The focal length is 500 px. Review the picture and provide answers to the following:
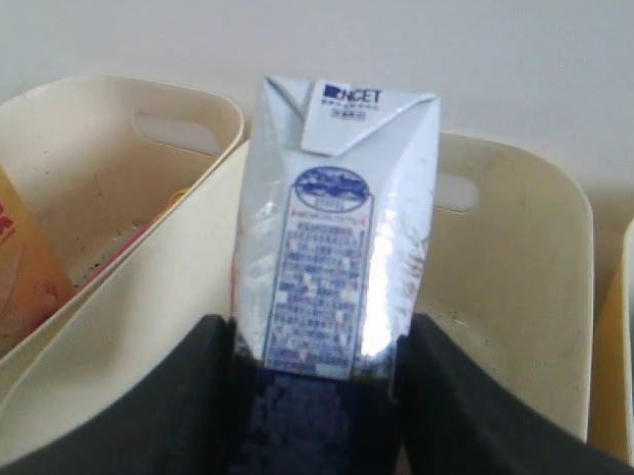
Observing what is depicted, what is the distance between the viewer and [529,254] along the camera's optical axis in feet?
0.86

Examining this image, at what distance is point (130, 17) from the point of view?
12.97 inches

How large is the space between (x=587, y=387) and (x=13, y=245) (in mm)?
289

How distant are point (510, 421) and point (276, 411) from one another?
0.110 feet

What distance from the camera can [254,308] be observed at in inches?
3.77

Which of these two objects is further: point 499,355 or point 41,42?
point 41,42

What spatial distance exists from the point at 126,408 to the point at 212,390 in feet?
0.06

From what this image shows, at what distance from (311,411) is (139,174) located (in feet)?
1.18

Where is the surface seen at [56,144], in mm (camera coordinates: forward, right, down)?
(370, -191, -69)

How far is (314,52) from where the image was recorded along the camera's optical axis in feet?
0.93

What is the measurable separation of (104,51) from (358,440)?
0.37 meters

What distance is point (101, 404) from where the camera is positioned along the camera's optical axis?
0.699ft

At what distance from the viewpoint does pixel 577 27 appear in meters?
0.22

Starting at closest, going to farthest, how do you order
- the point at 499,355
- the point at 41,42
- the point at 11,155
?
the point at 499,355, the point at 11,155, the point at 41,42

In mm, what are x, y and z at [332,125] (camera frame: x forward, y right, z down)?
(102, 3, -23)

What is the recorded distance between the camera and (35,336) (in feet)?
0.63

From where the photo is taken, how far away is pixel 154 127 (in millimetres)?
378

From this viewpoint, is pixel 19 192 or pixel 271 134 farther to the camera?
pixel 19 192

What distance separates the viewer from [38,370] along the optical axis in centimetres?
18.4

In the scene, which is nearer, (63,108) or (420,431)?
(420,431)

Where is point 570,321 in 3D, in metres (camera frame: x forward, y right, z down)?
(0.197, 0.098, 0.032)

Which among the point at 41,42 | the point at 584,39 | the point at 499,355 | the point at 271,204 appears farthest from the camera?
the point at 41,42

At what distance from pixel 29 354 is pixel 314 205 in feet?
0.48
